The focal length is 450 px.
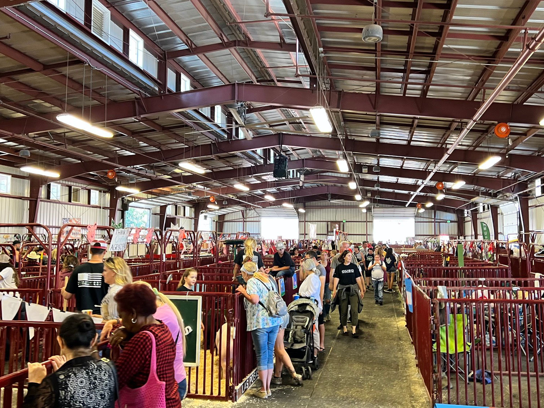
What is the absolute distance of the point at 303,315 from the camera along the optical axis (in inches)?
258

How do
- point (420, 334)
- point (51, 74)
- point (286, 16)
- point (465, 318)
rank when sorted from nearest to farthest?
point (465, 318) → point (420, 334) → point (286, 16) → point (51, 74)

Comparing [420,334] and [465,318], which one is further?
[420,334]

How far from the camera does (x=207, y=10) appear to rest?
9389 mm

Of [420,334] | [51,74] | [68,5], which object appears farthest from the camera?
[51,74]

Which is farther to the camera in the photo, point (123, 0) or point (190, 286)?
point (123, 0)

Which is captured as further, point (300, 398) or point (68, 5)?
point (68, 5)

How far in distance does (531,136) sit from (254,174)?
42.9ft

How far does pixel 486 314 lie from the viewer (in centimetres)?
747

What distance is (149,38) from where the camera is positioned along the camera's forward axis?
1106cm

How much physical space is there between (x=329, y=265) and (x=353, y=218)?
94.0 feet

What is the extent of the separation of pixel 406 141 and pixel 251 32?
10532 millimetres

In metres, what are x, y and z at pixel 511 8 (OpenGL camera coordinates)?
(4.19, 3.41, -7.77)

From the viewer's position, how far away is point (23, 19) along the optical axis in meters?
7.98

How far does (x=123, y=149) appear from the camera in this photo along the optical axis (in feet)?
65.5

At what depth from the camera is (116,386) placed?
2.54 meters

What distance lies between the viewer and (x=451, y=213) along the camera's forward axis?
42153mm

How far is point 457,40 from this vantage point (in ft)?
29.8

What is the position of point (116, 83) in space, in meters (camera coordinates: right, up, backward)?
(-4.33, 3.34, -12.73)

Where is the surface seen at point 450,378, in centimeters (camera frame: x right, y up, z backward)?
(248, -241, -618)

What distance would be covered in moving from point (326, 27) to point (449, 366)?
690cm

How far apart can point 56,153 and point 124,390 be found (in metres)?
20.7

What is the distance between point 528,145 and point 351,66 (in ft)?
35.2
